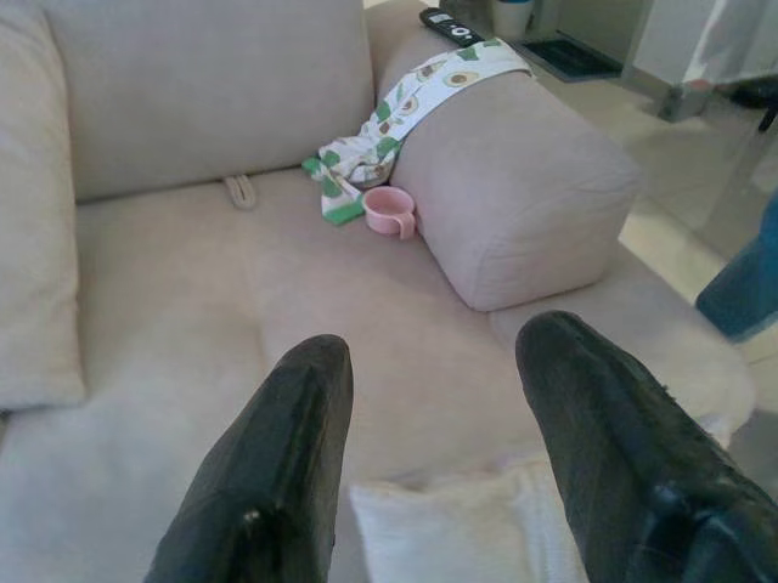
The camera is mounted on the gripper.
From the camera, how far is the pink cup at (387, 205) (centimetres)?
Roughly 75.0 centimetres

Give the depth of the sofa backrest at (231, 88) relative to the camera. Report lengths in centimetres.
Roughly 79.9 centimetres

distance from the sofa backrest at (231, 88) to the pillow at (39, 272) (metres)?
Roughly 0.423 metres

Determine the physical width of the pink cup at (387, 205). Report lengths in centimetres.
Roughly 6.8 centimetres

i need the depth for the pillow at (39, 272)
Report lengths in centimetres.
Roughly 54.9 centimetres

